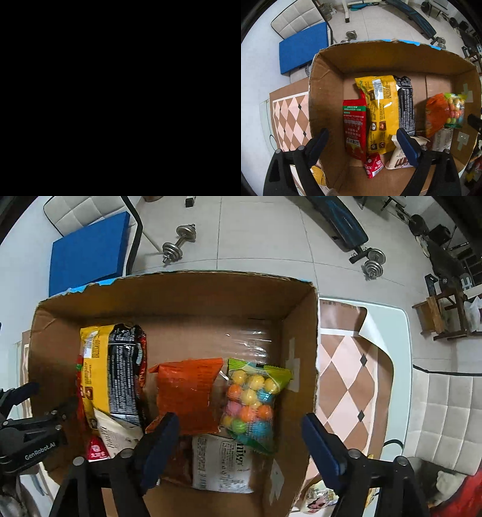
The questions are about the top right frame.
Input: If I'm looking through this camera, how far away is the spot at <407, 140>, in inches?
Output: Approximately 3.1 in.
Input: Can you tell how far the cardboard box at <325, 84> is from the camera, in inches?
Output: Looks like 4.9 in.
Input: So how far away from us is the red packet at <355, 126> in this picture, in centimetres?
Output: It's roughly 16.2 cm from the lens.
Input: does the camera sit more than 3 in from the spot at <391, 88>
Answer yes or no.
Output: yes
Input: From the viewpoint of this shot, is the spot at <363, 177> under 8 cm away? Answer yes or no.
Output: no
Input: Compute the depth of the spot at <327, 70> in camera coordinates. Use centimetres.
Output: Its depth is about 12.3 cm.
